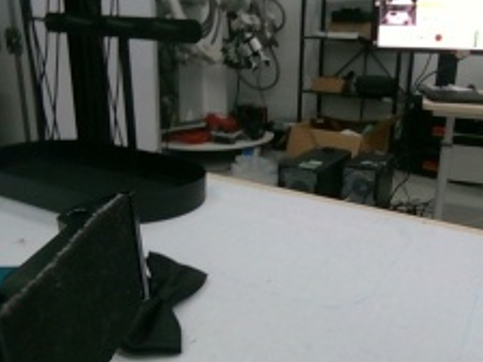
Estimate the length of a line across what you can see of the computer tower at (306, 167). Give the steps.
Actual size ~ 25.6 cm
Edges: (282, 162), (341, 174)
Apparent size = sqrt((341 - 282)**2 + (174 - 162)**2) = 60 px
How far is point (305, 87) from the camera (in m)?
3.734
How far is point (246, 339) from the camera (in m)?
0.292
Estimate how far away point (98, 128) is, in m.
1.512
